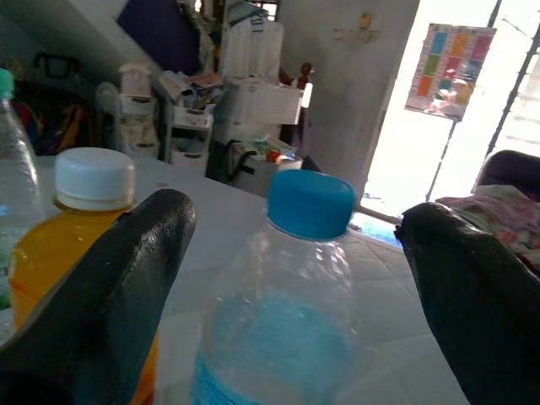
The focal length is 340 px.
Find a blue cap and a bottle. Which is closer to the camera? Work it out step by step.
Blue cap: pixel (312, 204), depth ≈ 10.6 cm
Bottle: pixel (94, 177), depth ≈ 13.1 cm
Compare the depths: 10.6 < 13.1
Closer: blue cap
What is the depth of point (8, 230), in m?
0.210
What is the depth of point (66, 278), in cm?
6.0
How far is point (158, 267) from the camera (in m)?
0.076
